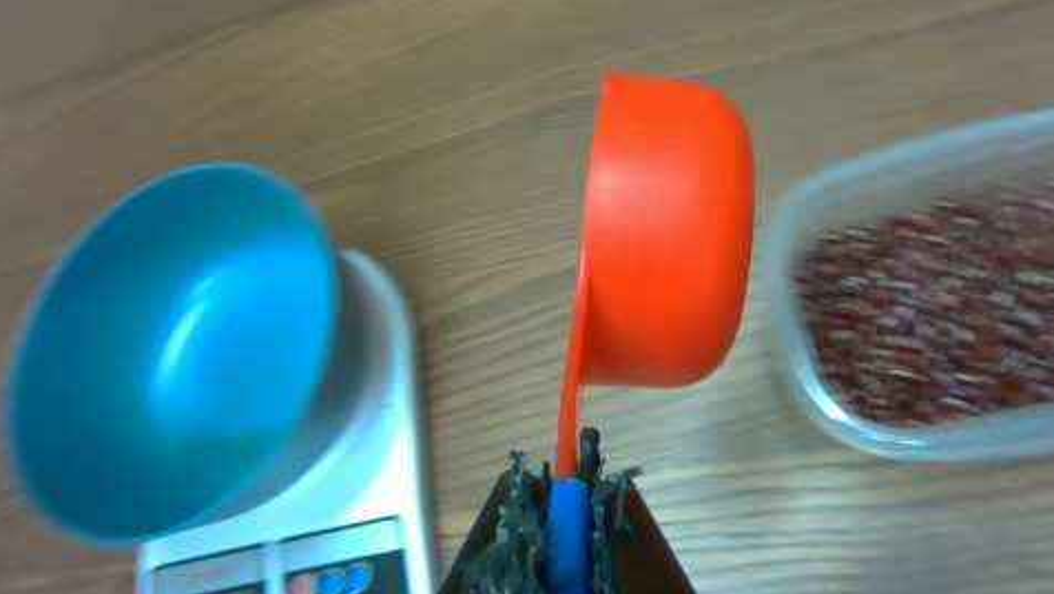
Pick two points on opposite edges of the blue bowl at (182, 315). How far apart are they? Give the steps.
Physical span ≈ 16.7 cm
Opposite edges: (57, 525), (285, 184)
Apparent span = √((285 − 57)² + (525 − 184)²) = 410 px
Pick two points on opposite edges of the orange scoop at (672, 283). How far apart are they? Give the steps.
Physical span ≈ 2.8 cm
Opposite edges: (578, 272), (743, 292)
Apparent span = √((743 − 578)² + (292 − 272)²) = 166 px
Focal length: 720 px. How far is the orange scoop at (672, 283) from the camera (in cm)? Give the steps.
Depth = focal length × physical span ÷ apparent span = 720 × 2.8 ÷ 166 = 12.1 cm
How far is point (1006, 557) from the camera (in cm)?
28.7
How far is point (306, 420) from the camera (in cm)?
28.6
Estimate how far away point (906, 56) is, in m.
0.384
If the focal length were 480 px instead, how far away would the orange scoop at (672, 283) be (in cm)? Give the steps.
Depth = focal length × physical span ÷ apparent span = 480 × 2.8 ÷ 166 = 8.1 cm
